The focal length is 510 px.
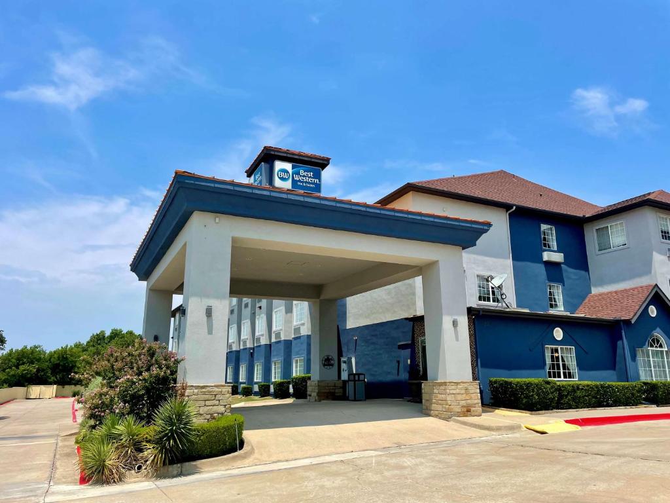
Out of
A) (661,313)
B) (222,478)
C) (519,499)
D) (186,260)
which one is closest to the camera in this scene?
(519,499)

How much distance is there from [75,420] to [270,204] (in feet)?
56.6

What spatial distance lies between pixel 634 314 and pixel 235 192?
20233mm

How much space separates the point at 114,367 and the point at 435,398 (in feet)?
32.4

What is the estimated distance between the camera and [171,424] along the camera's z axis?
10.4 m

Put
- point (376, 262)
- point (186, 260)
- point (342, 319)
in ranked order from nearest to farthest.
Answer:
1. point (186, 260)
2. point (376, 262)
3. point (342, 319)

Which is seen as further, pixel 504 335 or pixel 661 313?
pixel 661 313

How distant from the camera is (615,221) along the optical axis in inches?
1165

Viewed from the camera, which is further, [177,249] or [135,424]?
[177,249]

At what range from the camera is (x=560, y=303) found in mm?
28922

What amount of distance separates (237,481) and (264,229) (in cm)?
707

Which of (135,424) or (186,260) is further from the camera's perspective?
(186,260)

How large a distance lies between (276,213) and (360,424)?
22.0ft

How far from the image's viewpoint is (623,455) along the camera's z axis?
10.1m

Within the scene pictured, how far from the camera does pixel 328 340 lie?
24.6 metres

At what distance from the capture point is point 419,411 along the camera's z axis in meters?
17.6

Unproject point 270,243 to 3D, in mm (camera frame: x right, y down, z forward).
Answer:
(-1887, -220, 14859)

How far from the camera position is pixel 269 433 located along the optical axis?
13.4 m

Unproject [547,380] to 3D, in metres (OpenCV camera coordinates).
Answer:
(7.81, 4.72, 18.62)

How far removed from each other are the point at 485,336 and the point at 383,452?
979 cm

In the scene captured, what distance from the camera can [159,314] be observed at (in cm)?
2105

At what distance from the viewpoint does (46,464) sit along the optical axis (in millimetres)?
12203

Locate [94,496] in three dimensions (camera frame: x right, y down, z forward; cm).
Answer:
(-419, 425, 884)
